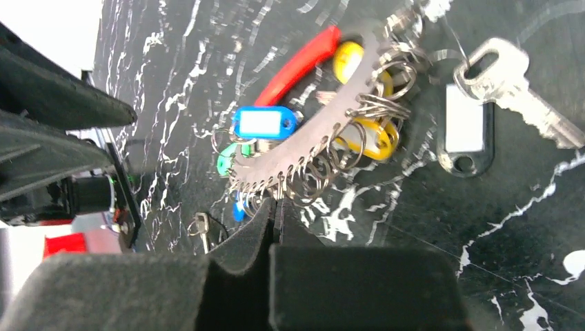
Would the blue tag at (263,122) go between two walls 40 mm apart? (Y/N)
Answer:
Y
Next, the distance between the blue tag at (263,122) and the key at (500,84). A rough figure will do. Answer in a sentence.
Answer:
Measured point to point, the blue tag at (263,122) and the key at (500,84) are 131 mm apart.
Tell me which of the yellow tag at (348,55) and the blue tag at (263,122) sits nearer to the lens. Answer in a sentence.
Answer:
Comparing the yellow tag at (348,55) and the blue tag at (263,122), the smaller distance from the camera belongs to the yellow tag.
I want to know how far the key at (500,84) is from the camera. A rough figure will do. Answer in a sentence.
Answer:
The distance from the camera to the key at (500,84) is 124 mm.
